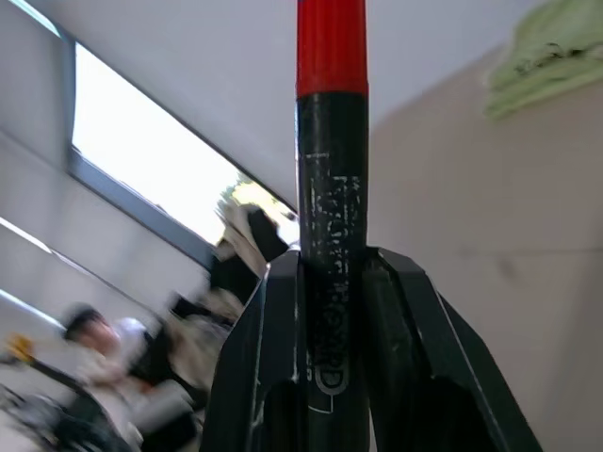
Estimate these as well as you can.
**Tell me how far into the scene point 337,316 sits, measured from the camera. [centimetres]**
8.2 cm

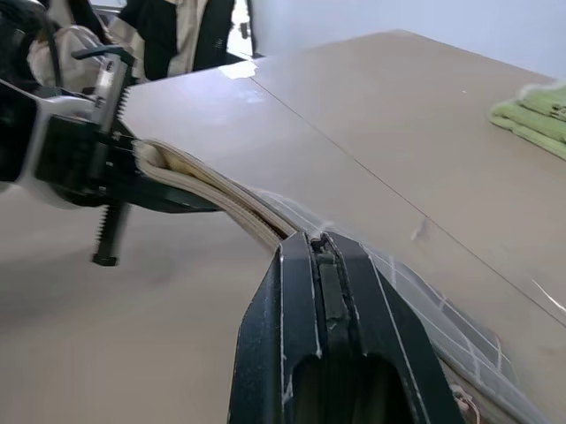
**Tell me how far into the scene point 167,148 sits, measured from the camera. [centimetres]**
14.6 cm

